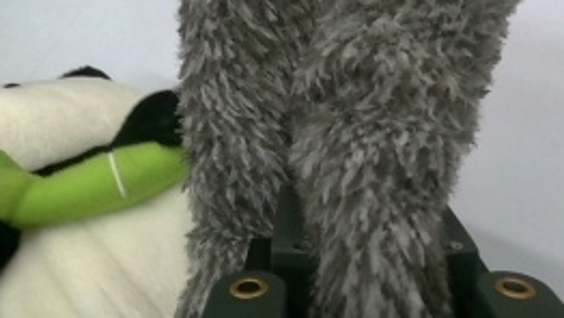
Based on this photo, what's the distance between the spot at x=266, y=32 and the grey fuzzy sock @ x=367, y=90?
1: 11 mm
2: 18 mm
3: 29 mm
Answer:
3
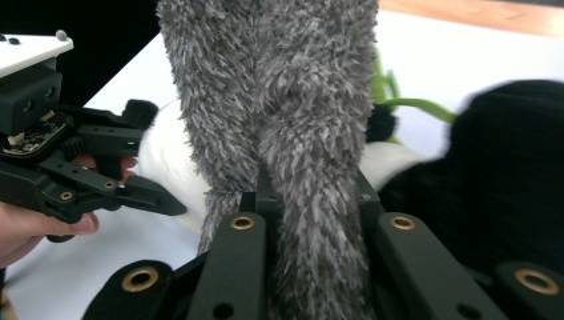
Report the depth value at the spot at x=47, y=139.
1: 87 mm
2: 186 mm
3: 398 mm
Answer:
2
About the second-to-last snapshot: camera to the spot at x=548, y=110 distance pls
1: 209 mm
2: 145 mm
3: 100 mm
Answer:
1
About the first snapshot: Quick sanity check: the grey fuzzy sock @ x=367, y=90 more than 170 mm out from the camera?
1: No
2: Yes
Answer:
1
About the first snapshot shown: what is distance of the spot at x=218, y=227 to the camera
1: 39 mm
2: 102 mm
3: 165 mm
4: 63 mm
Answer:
2
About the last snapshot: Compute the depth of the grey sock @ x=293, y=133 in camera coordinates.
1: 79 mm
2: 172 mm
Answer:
1
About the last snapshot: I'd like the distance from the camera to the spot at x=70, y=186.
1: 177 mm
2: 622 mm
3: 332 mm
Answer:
1
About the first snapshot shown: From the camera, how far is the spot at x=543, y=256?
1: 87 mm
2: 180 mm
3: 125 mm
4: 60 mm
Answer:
2
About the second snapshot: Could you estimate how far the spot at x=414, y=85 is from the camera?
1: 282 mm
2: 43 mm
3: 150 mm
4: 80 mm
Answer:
1
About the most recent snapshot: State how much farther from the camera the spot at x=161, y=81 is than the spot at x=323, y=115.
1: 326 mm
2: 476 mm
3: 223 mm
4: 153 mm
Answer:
1
